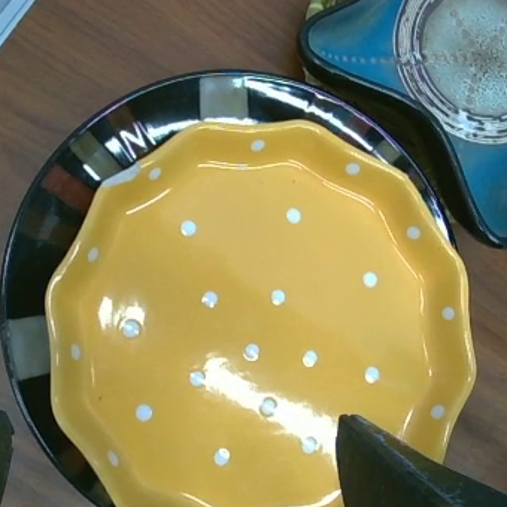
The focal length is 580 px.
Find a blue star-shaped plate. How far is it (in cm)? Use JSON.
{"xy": [504, 72], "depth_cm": 31.8}
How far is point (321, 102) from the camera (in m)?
0.276
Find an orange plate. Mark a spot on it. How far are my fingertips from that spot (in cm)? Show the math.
Where the fingertips would meet: at (172, 426), depth ≈ 14.8 cm
Orange plate: at (260, 284), depth ≈ 26.9 cm
Ahead = object depth − fingertip depth = 26.9 − 14.8 = 12.1 cm
Right of the fingertips ≈ 3.4 cm
Down from the fingertips ≈ -4.6 cm
Total distance = √(ahead² + right² + down²) = √(12.1² + 3.4² + (-4.6)²) = 13.4 cm
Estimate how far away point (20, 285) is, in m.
0.252
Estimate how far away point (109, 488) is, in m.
0.236
